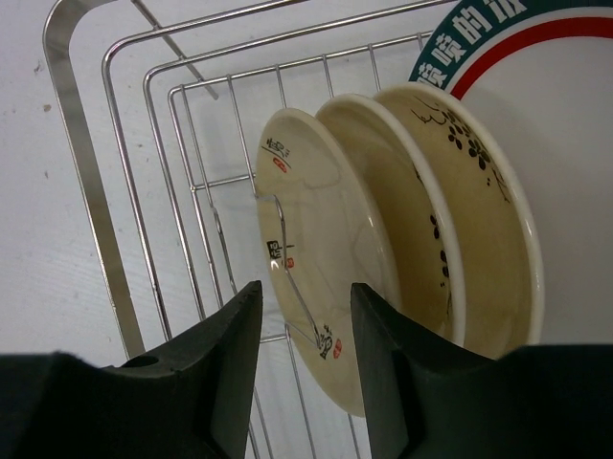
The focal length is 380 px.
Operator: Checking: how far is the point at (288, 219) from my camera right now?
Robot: 20.2 centimeters
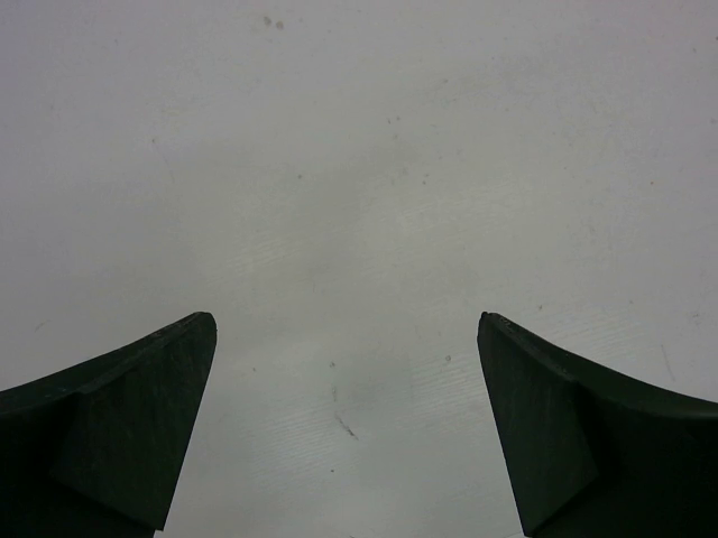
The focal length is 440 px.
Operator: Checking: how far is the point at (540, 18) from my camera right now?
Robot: 36.8 centimeters
